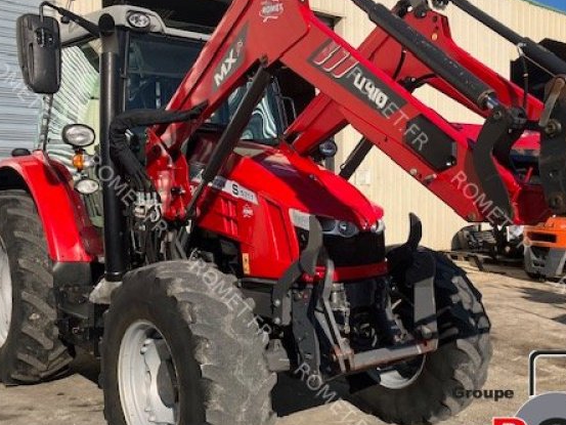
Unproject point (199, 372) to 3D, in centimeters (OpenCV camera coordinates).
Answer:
(-34, 65, 280)

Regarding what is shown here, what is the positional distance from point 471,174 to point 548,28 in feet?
45.7

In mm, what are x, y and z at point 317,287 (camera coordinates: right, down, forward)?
(170, 363, 3299)

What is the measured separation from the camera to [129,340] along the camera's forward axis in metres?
3.34

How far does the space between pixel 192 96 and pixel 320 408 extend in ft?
6.81

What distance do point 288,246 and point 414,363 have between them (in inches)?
45.7

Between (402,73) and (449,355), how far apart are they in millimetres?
1555

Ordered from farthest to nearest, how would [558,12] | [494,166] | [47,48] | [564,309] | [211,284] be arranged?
[558,12], [564,309], [47,48], [211,284], [494,166]

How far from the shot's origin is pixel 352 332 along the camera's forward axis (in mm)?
3530

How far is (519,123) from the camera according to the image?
2381mm

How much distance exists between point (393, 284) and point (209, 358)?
1350 mm

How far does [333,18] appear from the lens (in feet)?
35.8

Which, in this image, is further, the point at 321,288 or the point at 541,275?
the point at 541,275

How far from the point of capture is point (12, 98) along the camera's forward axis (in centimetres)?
844

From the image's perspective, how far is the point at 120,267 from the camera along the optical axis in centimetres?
391

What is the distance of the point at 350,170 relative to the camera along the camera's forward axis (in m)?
4.39

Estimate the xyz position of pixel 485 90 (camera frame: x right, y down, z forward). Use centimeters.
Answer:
(76, -46, 253)

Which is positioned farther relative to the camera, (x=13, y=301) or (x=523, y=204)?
(x=13, y=301)

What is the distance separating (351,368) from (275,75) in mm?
1477

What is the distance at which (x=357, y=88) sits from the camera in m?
2.89

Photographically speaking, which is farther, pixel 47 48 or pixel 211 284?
pixel 47 48

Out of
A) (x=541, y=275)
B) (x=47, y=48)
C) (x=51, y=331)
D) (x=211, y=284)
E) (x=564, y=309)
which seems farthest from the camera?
(x=541, y=275)

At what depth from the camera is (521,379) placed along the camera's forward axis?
500 centimetres
